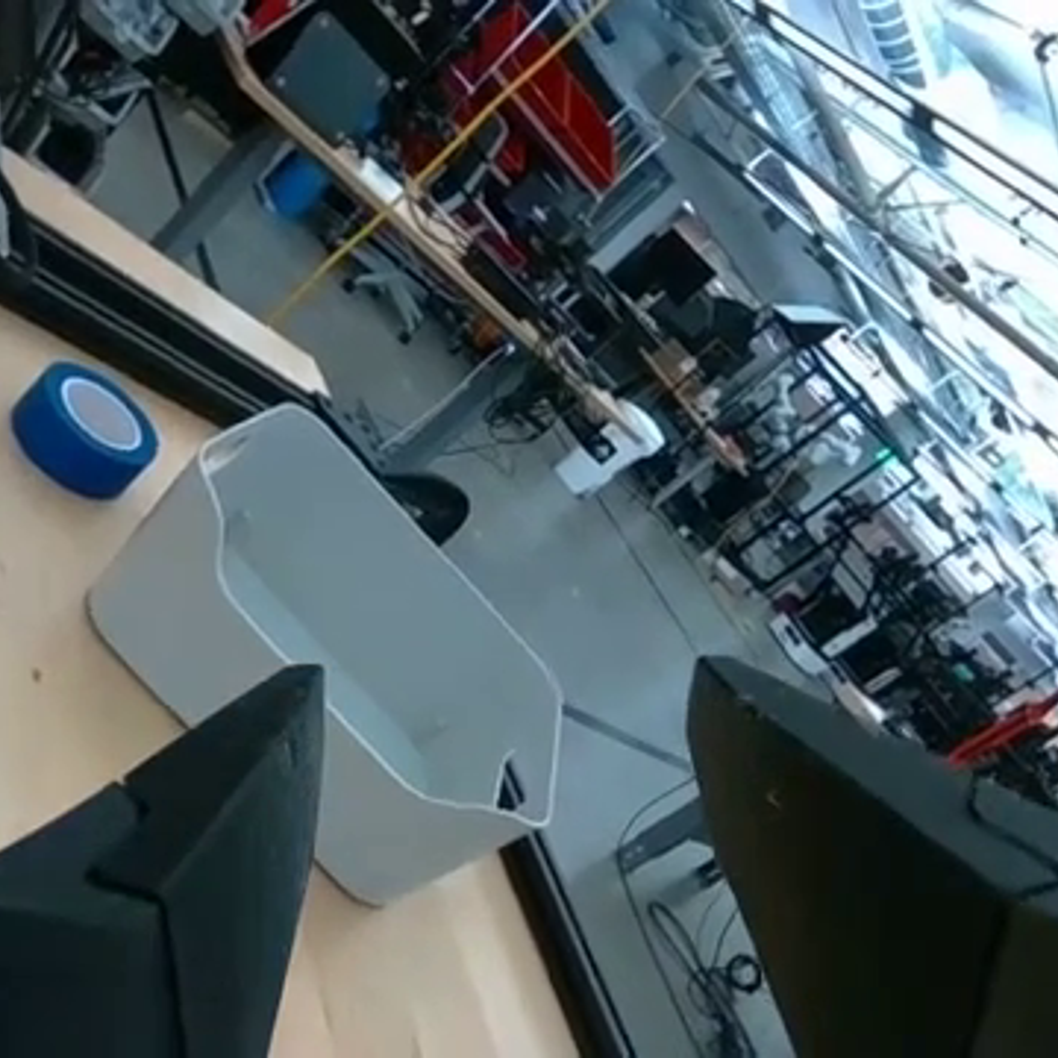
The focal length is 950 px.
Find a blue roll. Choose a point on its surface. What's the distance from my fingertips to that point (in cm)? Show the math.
Where the fingertips would meet: pixel (506, 696), depth: about 10.9 cm
Blue roll: pixel (77, 421), depth: about 40.5 cm
Ahead = object depth - fingertip depth = 40.5 - 10.9 = 29.6 cm
Right of the fingertips: about -15.5 cm
Down from the fingertips: about -6.7 cm
Total distance = sqrt(ahead^2 + right^2 + down^2) = sqrt(29.6^2 + (-15.5)^2 + (-6.7)^2) = 34.1 cm
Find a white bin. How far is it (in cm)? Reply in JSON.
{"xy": [274, 571], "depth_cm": 47.8}
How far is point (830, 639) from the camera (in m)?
4.261
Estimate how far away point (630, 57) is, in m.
4.754
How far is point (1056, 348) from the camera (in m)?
4.124
